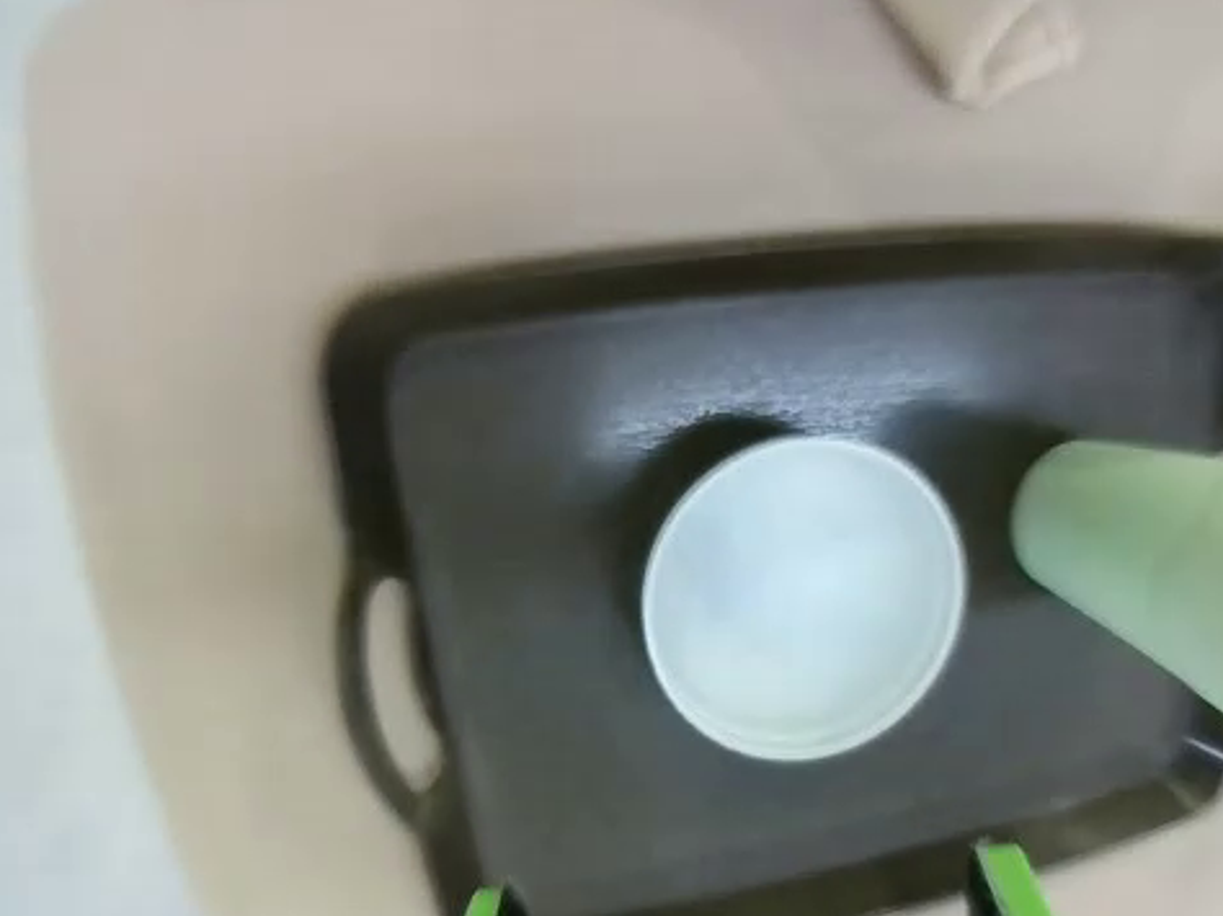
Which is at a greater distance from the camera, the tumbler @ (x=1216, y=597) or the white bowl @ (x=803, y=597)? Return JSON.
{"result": "white bowl"}

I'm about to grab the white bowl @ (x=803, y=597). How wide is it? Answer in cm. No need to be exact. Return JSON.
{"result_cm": 13}

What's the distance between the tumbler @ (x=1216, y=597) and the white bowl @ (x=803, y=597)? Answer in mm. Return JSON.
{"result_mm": 160}

